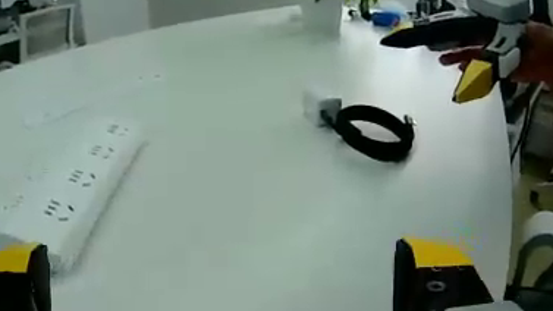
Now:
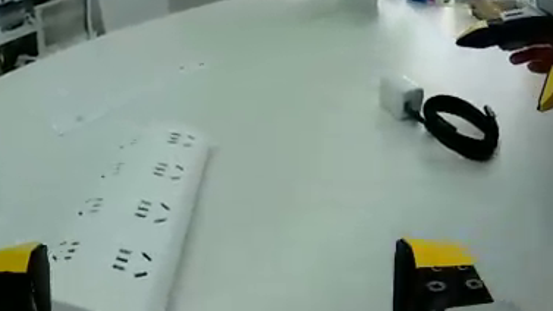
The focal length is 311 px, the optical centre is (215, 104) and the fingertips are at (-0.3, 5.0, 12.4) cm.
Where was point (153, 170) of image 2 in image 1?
[90, 151]
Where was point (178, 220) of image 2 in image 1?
[101, 186]
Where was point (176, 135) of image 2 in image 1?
[115, 127]
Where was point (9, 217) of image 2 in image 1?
out of view
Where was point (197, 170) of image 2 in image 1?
[126, 155]
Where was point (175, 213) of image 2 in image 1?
[99, 181]
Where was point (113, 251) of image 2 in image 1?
[48, 202]
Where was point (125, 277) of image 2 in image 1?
[51, 220]
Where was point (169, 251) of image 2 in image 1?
[90, 206]
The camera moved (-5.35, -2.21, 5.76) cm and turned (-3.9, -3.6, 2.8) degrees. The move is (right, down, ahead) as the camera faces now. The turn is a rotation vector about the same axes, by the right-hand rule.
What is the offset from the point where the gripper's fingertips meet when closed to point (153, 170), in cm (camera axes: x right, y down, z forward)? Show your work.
Same point in image 1: (90, 151)
Lens distortion: too large to triangulate
Depth by eye ~ 24.5 cm
Right of the camera ~ -5.0 cm
Down from the camera ~ 5.4 cm
From the fingertips = (right, down, depth) - fingertips = (-5.0, 5.4, 24.5) - (-0.3, 5.0, 12.4) = (-4.7, 0.4, 12.1) cm
Between the fingers? no
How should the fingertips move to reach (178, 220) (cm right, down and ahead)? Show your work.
Same point in image 1: (101, 186)
Lens distortion: small
With the camera's turn undone = (101, 186) rotated by (3.9, 3.6, -2.8) degrees = (128, 167)
Disparity in y = 167 - 220 = -53 px
Pixels from centre = 167 - 104 = 63 px
Depth = (focal length * move down - pixels from centre * move ahead) / disparity = (311 * (-2.21) - 63 * 5.76) / (-53) = (-687.31 - 362.88) / (-53) = -1050.19 / (-53) = 19.8 cm
Right of the camera ~ -2.5 cm
Down from the camera ~ 7.8 cm
From the fingertips = (right, down, depth) - fingertips = (-2.5, 7.8, 19.8) - (-0.3, 5.0, 12.4) = (-2.2, 2.8, 7.4) cm
Between the fingers? no
